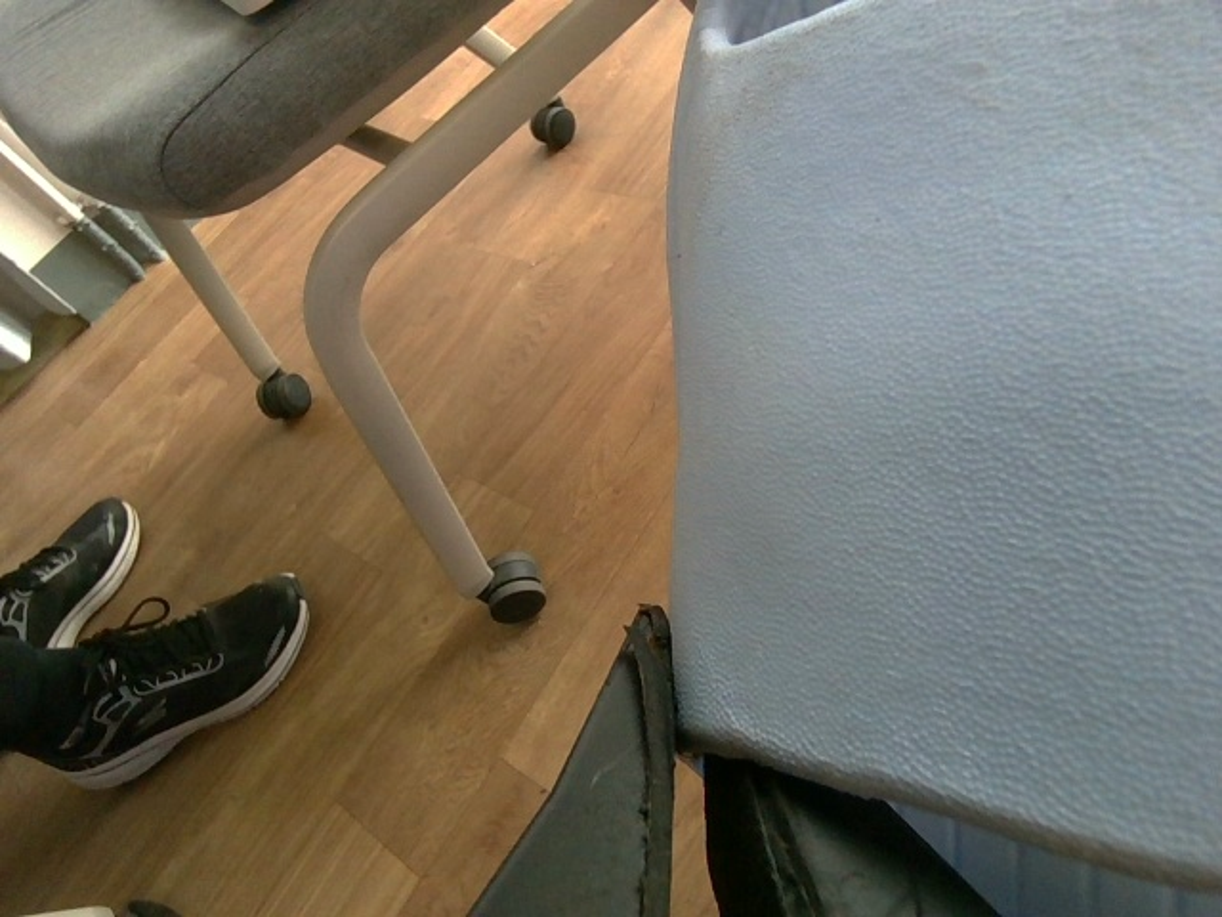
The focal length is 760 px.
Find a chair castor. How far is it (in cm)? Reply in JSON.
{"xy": [512, 591], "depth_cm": 64.9}
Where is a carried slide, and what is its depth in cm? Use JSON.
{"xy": [955, 383], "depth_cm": 6.0}
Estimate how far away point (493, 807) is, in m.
0.621
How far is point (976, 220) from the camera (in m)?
0.062
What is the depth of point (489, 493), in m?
0.798
